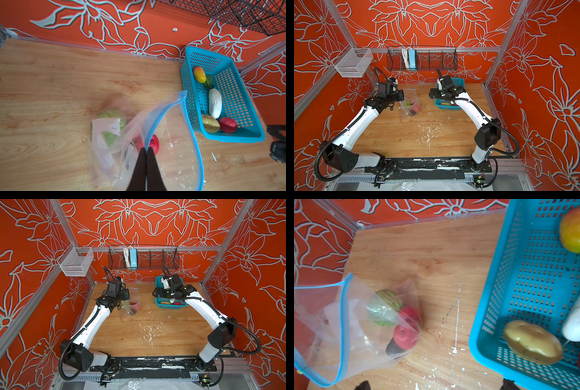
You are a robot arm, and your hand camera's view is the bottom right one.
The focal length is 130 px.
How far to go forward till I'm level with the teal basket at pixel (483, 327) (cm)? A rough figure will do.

14 centimetres ahead.

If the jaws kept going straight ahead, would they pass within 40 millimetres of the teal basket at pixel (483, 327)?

No.

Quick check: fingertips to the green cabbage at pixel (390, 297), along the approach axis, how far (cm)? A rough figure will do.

28 centimetres more.

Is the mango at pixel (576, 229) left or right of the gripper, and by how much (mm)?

Just about 260 millimetres to the right.

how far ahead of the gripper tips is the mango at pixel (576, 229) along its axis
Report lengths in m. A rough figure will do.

Close to 0.22 metres.

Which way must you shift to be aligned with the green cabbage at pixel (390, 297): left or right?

That's left.

